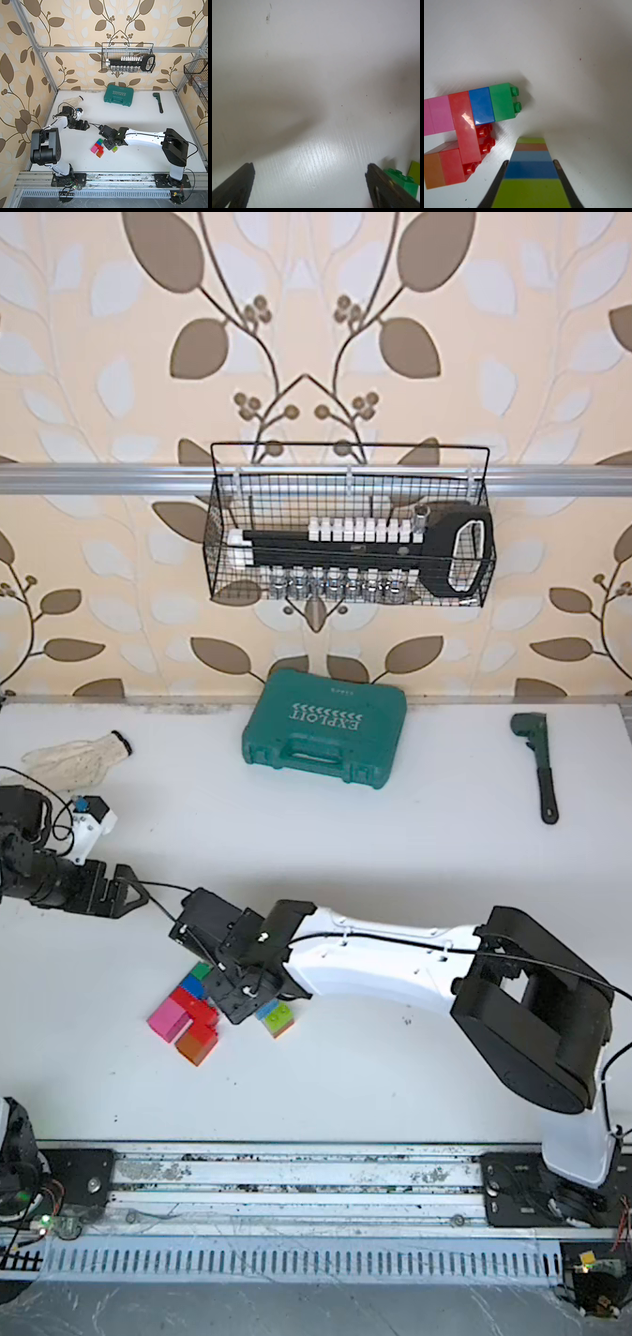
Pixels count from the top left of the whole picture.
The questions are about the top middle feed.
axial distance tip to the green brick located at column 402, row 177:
0.038 metres
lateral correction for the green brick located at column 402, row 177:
right 0.129 metres
